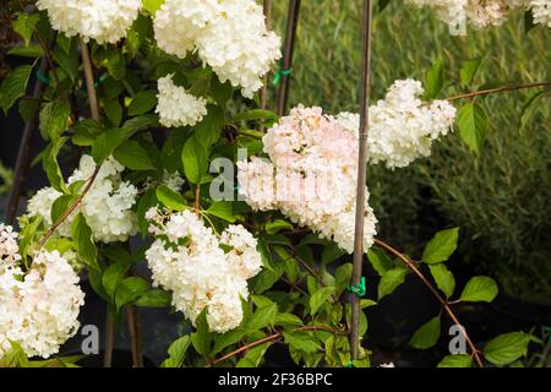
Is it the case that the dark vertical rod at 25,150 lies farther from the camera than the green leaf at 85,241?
yes
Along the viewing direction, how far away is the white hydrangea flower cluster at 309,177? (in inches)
77.9 inches
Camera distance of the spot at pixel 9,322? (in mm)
1910 millimeters
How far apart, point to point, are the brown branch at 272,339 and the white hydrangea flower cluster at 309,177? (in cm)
25.4 centimeters
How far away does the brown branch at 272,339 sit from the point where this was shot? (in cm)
206.4 centimeters
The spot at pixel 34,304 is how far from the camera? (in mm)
1927 millimeters
